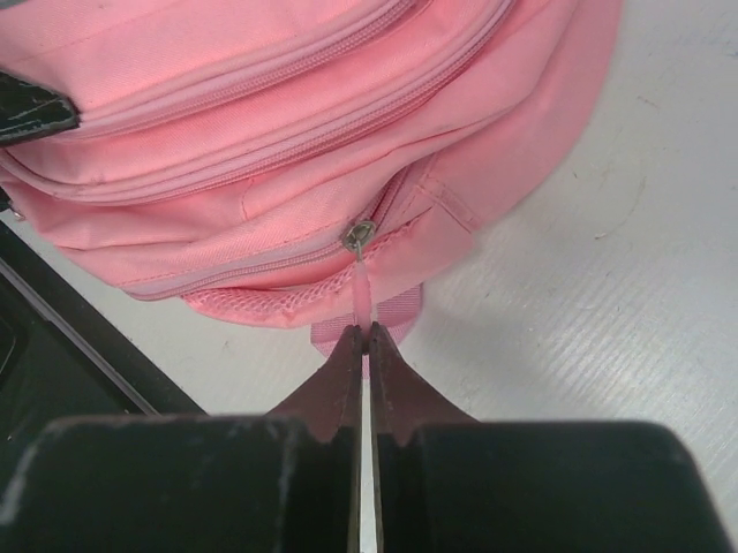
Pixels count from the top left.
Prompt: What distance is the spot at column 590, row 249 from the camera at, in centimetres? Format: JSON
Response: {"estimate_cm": 21.1}

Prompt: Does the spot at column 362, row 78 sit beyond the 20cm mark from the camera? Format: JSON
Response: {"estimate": false}

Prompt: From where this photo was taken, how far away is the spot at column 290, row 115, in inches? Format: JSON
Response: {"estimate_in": 6.2}

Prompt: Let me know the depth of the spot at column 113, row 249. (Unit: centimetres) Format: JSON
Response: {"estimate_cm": 18.4}

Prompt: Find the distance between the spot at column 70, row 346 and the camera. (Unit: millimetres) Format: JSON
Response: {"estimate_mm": 313}

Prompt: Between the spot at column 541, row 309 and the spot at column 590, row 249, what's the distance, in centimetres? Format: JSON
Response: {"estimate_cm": 3.6}

